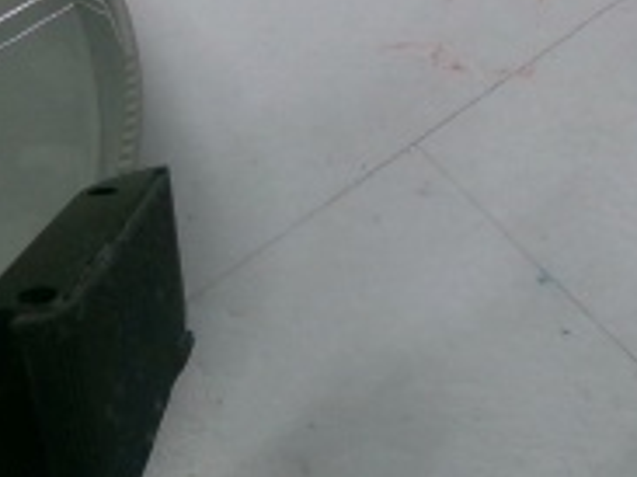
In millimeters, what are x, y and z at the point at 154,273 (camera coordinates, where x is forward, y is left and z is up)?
(100, 21, -5)

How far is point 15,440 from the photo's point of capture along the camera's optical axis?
7.9 cm

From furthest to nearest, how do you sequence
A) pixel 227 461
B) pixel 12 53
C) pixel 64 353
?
1. pixel 12 53
2. pixel 227 461
3. pixel 64 353

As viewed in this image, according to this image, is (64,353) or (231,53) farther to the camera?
(231,53)

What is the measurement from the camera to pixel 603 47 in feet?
0.581

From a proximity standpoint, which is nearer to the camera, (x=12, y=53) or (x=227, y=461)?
(x=227, y=461)

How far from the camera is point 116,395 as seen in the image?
85 millimetres

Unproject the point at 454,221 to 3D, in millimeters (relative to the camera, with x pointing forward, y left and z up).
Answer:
(161, -29, 4)

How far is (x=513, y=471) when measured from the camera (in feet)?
0.441

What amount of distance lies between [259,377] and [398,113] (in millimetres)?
69

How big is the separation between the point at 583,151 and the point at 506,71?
0.028m

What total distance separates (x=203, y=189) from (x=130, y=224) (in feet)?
0.265

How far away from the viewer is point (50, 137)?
18.4cm

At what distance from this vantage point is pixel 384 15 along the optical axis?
19.1 centimetres

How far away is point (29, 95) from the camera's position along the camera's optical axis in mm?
191

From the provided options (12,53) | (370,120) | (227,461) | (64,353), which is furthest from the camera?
(12,53)

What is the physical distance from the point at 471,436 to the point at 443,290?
0.101ft

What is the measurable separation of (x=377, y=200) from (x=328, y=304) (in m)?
0.027

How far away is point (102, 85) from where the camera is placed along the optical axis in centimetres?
18.7

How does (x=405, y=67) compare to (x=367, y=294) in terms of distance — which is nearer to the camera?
(x=367, y=294)

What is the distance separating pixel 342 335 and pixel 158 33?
0.096 m

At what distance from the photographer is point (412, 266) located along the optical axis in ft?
0.516

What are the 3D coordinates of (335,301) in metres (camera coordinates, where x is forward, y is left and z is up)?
(0.156, -0.004, -0.013)
